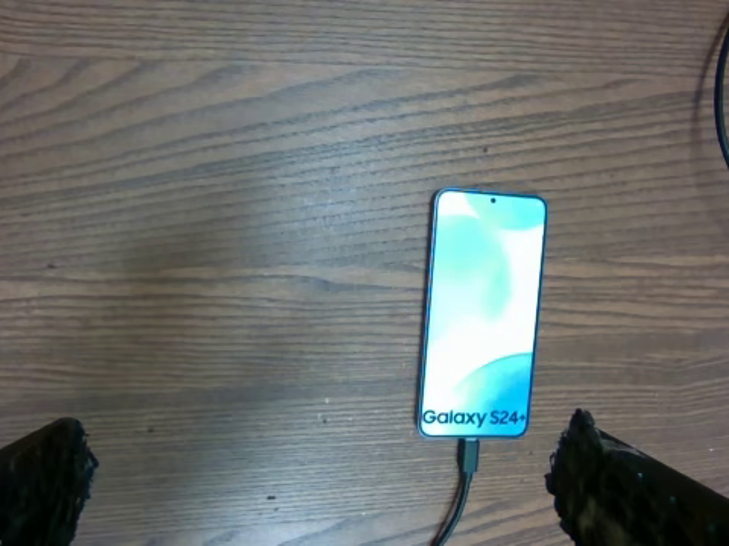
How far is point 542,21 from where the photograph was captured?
0.323m

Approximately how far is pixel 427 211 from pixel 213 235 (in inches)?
5.21

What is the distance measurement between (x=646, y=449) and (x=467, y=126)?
0.261 m

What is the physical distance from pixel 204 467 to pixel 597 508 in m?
0.260

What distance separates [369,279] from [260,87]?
13.3cm

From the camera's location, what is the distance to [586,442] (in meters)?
0.091

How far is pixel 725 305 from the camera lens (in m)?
0.368

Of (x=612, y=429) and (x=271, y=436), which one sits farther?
(x=612, y=429)

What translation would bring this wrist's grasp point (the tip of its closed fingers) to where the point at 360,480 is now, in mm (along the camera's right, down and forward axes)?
(5, 99, 221)

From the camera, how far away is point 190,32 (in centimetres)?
27.6

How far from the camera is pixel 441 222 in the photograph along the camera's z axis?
0.308 metres

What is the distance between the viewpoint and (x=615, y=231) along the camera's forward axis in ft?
1.130

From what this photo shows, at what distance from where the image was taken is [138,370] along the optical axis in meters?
0.282

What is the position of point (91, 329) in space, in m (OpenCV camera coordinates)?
(-0.158, 0.033, 0.274)

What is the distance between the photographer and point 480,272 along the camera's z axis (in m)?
0.316

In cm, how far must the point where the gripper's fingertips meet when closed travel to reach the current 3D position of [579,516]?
4.9

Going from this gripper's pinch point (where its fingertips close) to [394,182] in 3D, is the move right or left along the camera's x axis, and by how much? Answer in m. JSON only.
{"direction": "right", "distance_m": 0.025}

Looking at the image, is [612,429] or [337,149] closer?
[337,149]

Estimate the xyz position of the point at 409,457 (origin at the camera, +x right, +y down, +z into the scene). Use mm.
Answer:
(29, 120, 323)

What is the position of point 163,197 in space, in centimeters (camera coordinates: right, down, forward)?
(-11.7, -4.4, 27.8)

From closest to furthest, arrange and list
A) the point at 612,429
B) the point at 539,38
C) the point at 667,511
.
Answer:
the point at 667,511
the point at 539,38
the point at 612,429

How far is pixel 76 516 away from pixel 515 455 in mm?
305

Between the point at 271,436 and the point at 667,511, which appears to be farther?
the point at 271,436

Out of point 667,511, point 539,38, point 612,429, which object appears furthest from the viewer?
point 612,429

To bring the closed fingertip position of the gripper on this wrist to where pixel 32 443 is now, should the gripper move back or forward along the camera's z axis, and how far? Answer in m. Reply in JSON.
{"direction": "back", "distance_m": 0.018}

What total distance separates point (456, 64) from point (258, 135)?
131 mm

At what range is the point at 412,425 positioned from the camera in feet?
1.055
